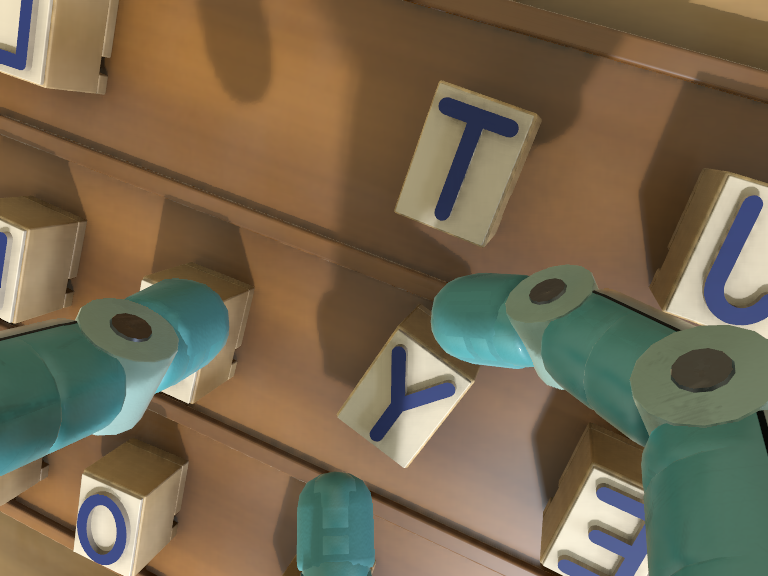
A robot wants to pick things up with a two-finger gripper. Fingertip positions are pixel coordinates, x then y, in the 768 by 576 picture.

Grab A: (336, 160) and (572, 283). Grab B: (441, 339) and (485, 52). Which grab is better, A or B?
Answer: A

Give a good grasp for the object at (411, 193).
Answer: [[389, 131], [563, 197]]

